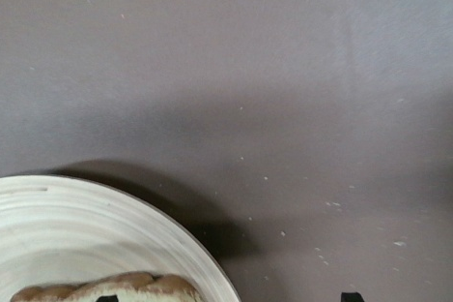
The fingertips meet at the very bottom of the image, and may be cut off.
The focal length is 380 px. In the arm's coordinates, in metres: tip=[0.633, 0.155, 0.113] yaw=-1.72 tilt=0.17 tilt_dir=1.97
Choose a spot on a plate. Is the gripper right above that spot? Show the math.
Plate: at (22, 230)
Where the gripper would land: (261, 214)
Error right in the picture ≈ -0.161 m
Error up in the picture ≈ -0.002 m
Picture right, in the arm's axes = (cos(yaw), sin(yaw)) = (cos(-1.72), sin(-1.72)) = (-0.149, -0.989)
Picture up, in the arm's axes = (-sin(yaw), cos(yaw)) = (0.989, -0.149)
Move = error right × picture right + error up × picture up = -0.161 × (-0.149, -0.989) + (-0.002) × (0.989, -0.149) = (0.022, 0.160) m
Target = tip + move = (0.633, 0.155) + (0.022, 0.160) = (0.655, 0.315) m
Distance to move = √(0.022² + 0.160²) = 0.162 m
Lined up (within 0.02 m)? 0.162 ≥ 0.02, so no
